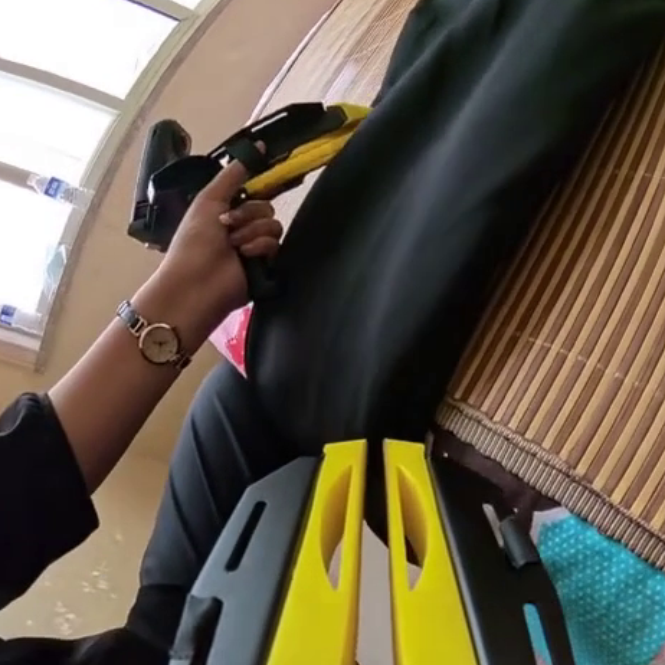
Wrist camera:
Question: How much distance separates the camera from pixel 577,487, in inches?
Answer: 5.2 in

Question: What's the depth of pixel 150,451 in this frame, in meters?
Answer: 1.640 m

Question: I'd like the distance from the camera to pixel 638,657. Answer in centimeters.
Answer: 9.0 cm

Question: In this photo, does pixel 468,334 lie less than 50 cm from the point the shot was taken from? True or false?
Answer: true

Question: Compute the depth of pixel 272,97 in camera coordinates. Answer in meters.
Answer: 0.954 m

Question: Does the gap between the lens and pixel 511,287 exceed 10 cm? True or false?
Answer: true

